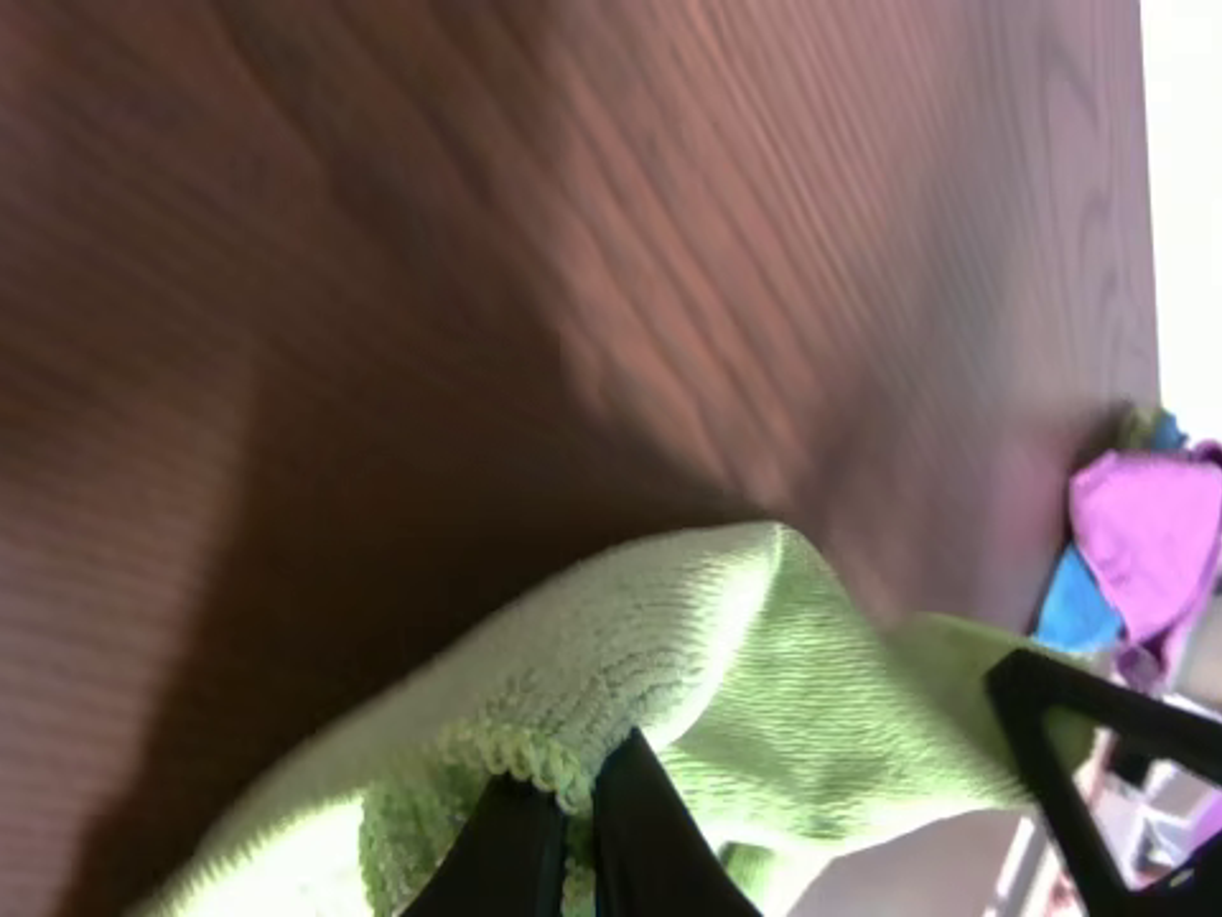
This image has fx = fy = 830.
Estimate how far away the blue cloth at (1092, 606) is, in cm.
61.4
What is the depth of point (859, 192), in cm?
26.3
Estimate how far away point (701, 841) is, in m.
0.07
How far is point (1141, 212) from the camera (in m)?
0.54
